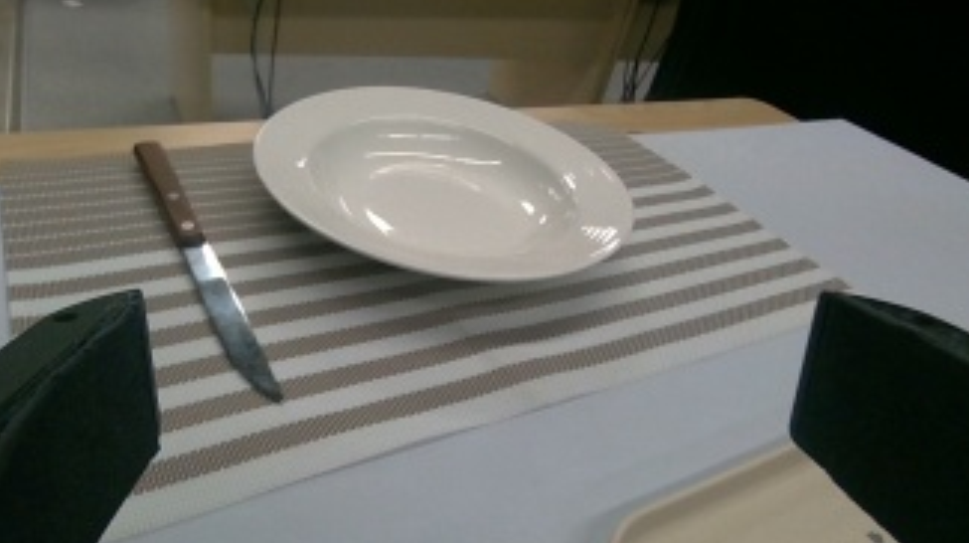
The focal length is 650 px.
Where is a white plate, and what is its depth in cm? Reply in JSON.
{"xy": [442, 183], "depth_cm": 40.6}
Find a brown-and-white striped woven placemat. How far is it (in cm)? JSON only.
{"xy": [415, 356], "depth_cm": 29.1}
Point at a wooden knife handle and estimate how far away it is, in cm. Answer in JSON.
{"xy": [153, 159], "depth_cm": 36.3}
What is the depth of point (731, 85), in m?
1.341
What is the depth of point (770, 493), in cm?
25.6
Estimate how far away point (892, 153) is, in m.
0.602
